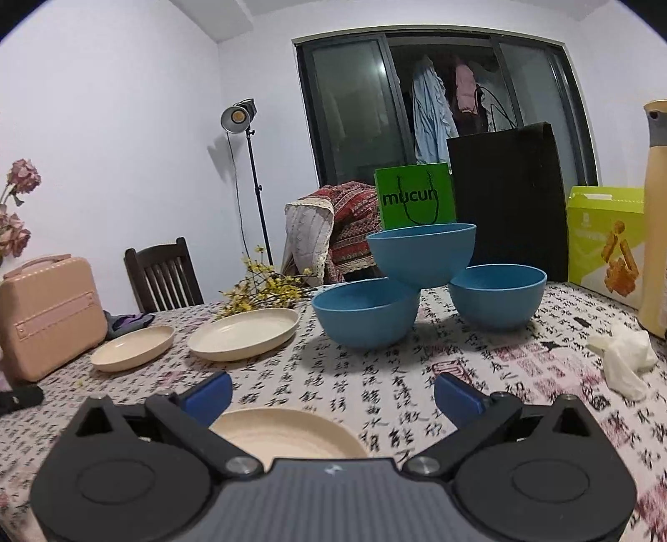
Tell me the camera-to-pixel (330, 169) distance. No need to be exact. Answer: roughly 203 centimeters
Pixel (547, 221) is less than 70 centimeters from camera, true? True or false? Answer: true
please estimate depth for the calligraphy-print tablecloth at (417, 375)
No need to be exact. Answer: roughly 33 centimeters
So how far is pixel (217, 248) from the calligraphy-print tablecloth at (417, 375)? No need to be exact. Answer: roughly 164 centimeters
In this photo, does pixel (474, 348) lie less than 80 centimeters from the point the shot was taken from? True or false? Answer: true
